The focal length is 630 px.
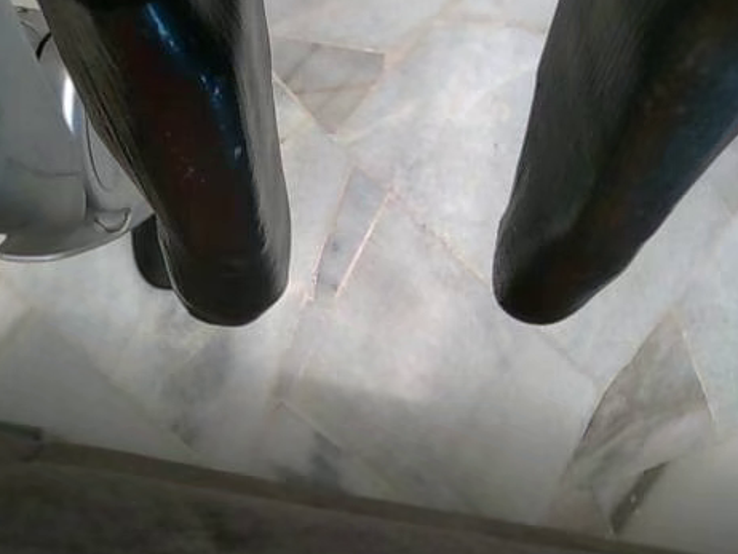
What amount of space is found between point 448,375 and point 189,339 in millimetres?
270

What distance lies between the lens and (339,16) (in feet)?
2.079

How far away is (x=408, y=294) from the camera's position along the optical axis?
657 millimetres

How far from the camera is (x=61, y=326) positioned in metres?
0.593

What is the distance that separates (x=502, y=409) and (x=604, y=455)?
135mm

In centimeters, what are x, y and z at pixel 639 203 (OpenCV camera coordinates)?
(3.0, -0.8, 7.0)

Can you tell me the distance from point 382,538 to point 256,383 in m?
0.298

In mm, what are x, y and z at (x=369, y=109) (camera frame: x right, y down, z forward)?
(1, -169, 643)

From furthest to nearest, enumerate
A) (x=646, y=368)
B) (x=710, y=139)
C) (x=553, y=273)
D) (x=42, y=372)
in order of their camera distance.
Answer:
(x=646, y=368) → (x=42, y=372) → (x=553, y=273) → (x=710, y=139)

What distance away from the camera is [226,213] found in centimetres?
7.1

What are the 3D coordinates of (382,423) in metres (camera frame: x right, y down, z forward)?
(0.014, 0.154, 0.656)

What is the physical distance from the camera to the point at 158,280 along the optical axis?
602 millimetres

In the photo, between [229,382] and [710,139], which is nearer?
[710,139]

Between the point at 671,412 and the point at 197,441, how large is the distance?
0.527 metres

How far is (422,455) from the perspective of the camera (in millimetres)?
666

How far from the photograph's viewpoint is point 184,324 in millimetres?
615

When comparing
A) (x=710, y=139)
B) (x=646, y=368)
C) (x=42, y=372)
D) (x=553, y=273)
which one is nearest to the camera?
(x=710, y=139)

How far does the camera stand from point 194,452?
61.9 centimetres

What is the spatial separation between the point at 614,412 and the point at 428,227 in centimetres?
29.7

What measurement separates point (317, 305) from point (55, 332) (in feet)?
0.837

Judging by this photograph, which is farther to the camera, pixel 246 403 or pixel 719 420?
pixel 719 420

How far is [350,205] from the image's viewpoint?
25.29 inches
